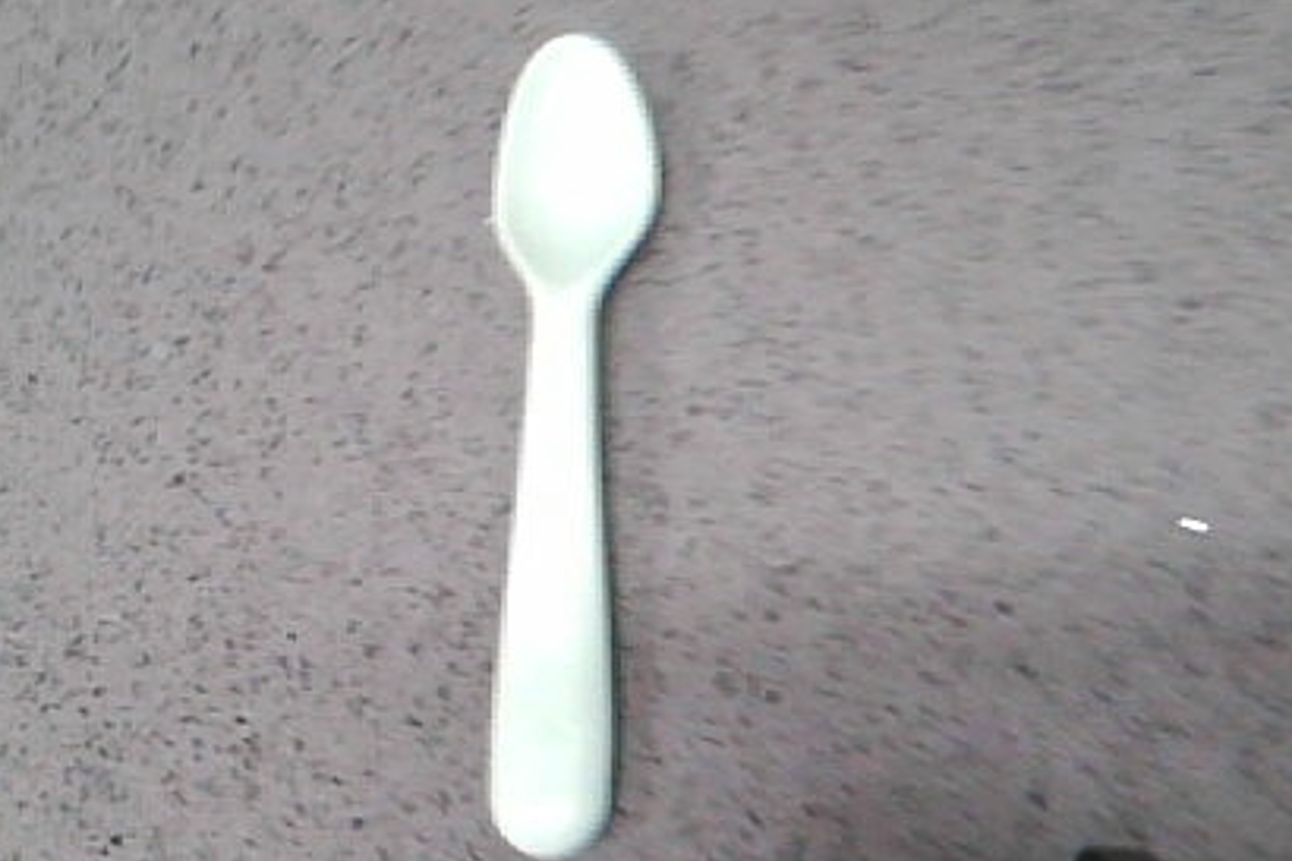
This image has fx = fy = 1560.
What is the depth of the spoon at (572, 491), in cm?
30.8
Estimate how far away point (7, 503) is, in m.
0.319
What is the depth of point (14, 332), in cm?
33.1
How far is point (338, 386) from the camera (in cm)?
31.4
